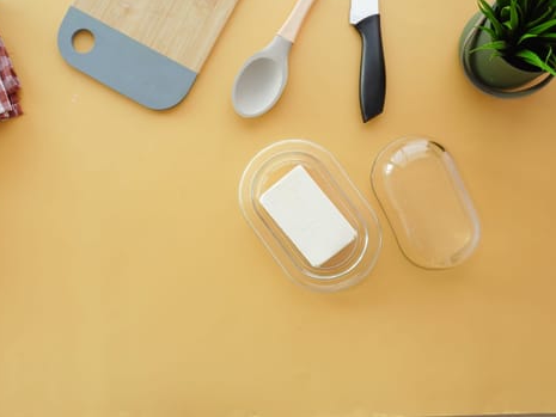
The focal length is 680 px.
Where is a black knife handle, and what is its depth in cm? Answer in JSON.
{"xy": [372, 68], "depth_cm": 73.8}
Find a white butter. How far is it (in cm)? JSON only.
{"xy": [307, 216], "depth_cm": 74.0}
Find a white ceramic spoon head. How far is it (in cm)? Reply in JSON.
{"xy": [262, 79], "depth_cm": 75.4}
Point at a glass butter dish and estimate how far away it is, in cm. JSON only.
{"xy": [310, 215], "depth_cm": 74.0}
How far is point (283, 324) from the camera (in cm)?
76.2
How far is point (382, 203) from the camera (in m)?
0.77
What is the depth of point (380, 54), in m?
0.74
